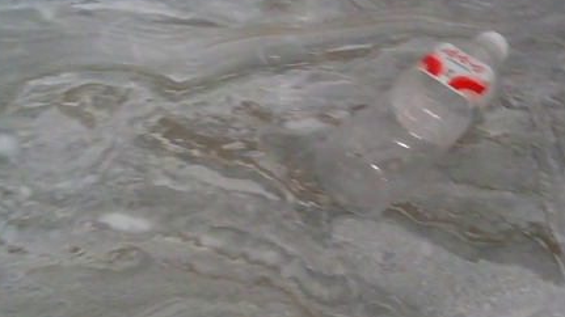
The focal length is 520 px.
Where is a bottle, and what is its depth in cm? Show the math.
Location: (379, 152)
Opposite edges: (390, 89), (447, 147)
Apparent span = sqrt((447 - 390)^2 + (147 - 89)^2) = 81 px
Physical span: about 5.8 cm
Depth = focal length * physical span / apparent span = 520 * 5.8 / 81 = 37.2 cm
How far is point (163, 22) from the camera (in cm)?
47.0
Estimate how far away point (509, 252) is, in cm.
36.2
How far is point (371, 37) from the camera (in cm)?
50.4
